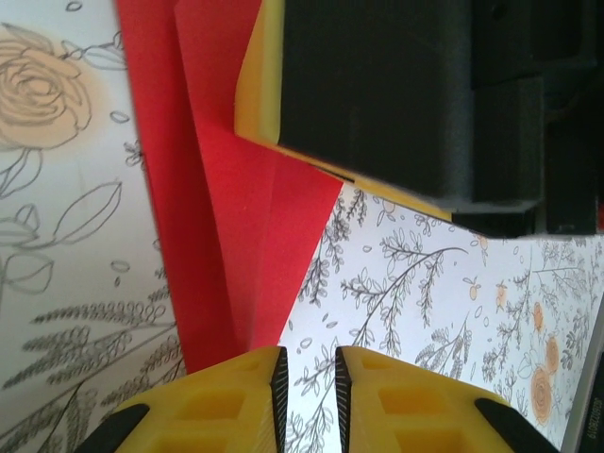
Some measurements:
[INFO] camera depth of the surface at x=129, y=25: 0.103 meters
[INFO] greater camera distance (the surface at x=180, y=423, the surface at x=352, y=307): the surface at x=352, y=307
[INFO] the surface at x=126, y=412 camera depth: 0.061 meters
